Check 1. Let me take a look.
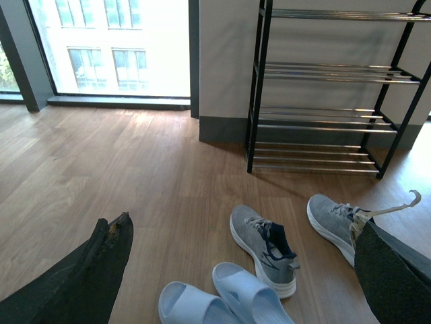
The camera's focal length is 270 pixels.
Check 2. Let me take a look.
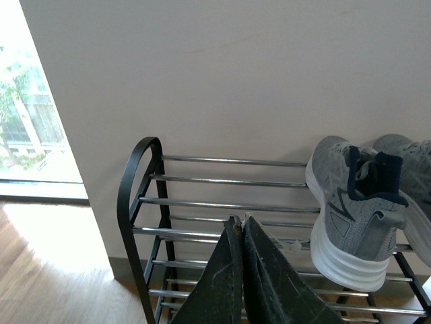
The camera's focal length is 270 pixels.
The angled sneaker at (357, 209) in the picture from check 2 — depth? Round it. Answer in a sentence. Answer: The depth at the angled sneaker at (357, 209) in the picture from check 2 is 24 cm.
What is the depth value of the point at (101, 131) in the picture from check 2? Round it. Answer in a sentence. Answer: The distance between the lens and the point at (101, 131) in the picture from check 2 is 50 cm.
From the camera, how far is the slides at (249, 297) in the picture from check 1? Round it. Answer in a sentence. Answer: Judging by eye, the slides at (249, 297) in the picture from check 1 is 51 cm from the camera.
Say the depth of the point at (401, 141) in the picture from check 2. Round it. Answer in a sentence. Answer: From the lens, the point at (401, 141) in the picture from check 2 is about 42 cm away.
